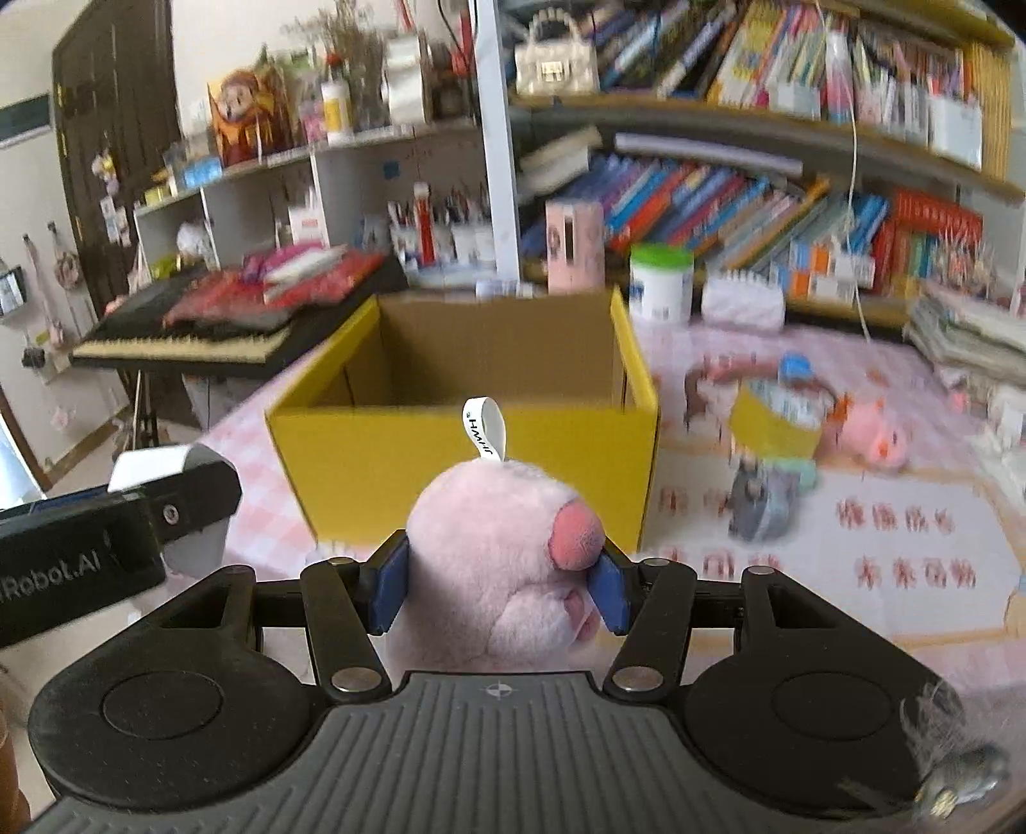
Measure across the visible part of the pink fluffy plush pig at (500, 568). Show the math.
Real size ≈ 4.5 cm
Edge pixels: (411, 562), (583, 575)
Size in the image = √((583 - 411)² + (575 - 562)²) = 172 px
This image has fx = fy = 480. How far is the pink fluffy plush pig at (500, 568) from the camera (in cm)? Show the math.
Distance from the camera = focal length × real size / size in the image = 480 × 4.5 / 172 = 12.6 cm
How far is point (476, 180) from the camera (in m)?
0.96
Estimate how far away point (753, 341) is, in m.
0.59
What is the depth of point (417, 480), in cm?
30.0
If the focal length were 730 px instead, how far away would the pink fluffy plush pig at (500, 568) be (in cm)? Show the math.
Distance from the camera = focal length × real size / size in the image = 730 × 4.5 / 172 = 19.1 cm
